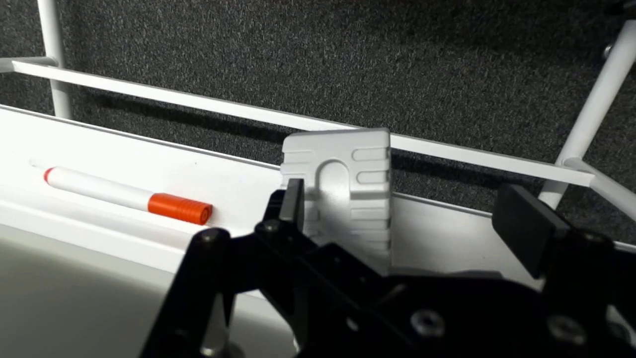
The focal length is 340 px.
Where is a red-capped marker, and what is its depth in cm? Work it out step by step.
Location: (102, 189)
Opposite edges: (43, 174), (211, 216)
Apparent span = sqrt((211 - 43)**2 + (216 - 174)**2) = 173 px
Physical span ~ 13.8 cm
Depth = focal length * physical span / apparent span = 340 * 13.8 / 173 = 27.1 cm
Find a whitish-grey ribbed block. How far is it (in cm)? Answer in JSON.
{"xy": [333, 179], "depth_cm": 16.6}
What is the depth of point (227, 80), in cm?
91.5
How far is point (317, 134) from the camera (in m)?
0.175
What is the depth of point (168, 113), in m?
0.993
